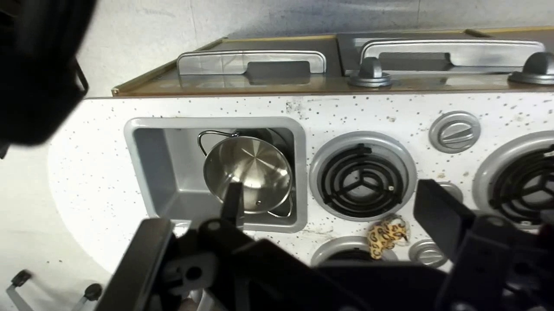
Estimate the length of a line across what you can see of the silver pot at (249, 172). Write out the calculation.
Real size ~ 12.8 cm
Edge pixels: (207, 154), (289, 193)
Size in pixels = sqrt((289 - 207)**2 + (193 - 154)**2) = 91 px
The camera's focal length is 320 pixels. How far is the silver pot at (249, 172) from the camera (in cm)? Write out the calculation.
Depth = focal length * real size / size in pixels = 320 * 12.8 / 91 = 45.0 cm
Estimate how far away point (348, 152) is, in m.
0.38
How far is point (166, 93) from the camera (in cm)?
41.4
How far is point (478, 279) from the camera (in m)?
0.08
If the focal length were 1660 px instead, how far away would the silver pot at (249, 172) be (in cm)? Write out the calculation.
Depth = focal length * real size / size in pixels = 1660 * 12.8 / 91 = 233.5 cm
